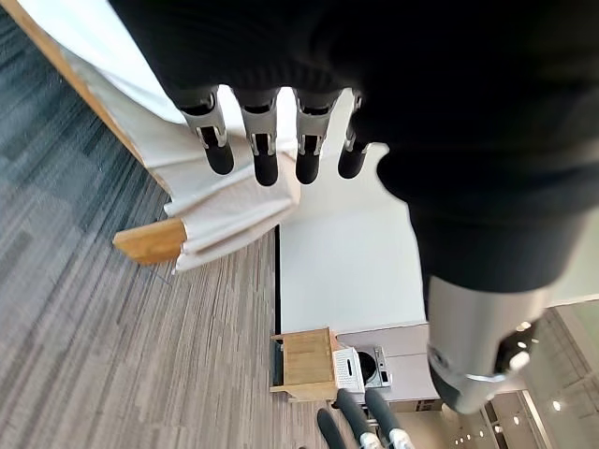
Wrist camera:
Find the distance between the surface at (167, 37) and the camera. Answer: Maybe 2.5 inches.
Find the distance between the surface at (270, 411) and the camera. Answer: Maybe 60.1 inches.
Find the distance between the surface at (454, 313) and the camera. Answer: Maybe 3.1 inches.
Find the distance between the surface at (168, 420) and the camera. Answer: Maybe 33.9 inches.
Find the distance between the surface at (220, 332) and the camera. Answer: Maybe 48.4 inches.
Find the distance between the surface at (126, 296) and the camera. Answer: Maybe 31.5 inches.
